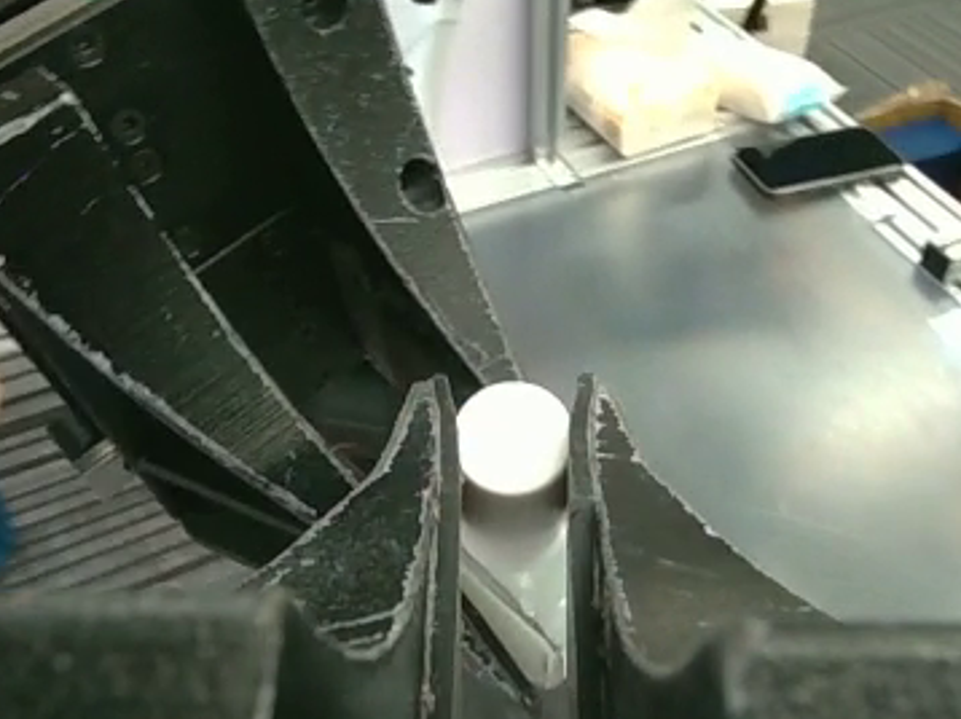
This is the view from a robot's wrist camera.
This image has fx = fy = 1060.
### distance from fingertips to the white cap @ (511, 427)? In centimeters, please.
Distance is 1.8 centimeters.

